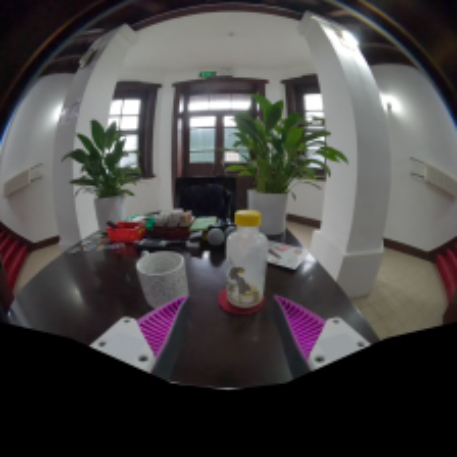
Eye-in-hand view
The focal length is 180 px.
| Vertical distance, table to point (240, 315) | 0.00 m |
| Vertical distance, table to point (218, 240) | 0.03 m |
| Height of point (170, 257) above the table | 0.07 m |
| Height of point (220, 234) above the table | 0.05 m |
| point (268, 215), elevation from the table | 0.08 m |
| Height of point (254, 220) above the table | 0.16 m |
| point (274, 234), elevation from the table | 0.00 m |
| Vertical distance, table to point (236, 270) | 0.09 m |
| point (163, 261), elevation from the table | 0.06 m |
